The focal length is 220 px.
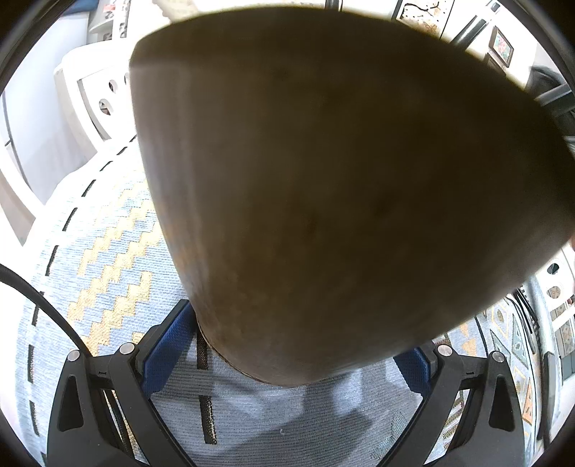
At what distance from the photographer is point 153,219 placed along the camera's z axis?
0.143m

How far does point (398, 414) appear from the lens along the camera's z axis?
9.2 cm

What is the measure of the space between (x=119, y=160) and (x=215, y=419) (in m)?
0.250

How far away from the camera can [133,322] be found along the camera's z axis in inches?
3.81

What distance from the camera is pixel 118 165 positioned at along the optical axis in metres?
0.174

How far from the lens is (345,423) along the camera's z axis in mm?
87

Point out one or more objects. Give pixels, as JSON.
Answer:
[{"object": "brown wooden holder", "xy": [323, 187]}]

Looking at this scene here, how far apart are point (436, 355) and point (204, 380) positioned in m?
0.106

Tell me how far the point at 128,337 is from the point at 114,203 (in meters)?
0.112

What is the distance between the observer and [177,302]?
11.3 centimetres

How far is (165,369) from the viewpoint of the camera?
0.235 feet

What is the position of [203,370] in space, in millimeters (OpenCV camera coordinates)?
(-40, 64, 90)

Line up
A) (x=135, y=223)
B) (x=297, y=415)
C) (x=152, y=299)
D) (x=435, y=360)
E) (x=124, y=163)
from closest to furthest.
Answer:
(x=435, y=360) → (x=297, y=415) → (x=152, y=299) → (x=135, y=223) → (x=124, y=163)

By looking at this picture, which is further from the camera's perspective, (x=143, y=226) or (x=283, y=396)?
(x=143, y=226)

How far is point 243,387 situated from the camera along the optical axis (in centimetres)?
9.0

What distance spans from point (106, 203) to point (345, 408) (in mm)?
226

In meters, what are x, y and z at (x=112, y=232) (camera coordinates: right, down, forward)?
(-0.126, -0.006, 0.126)

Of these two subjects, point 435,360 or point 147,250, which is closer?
point 435,360
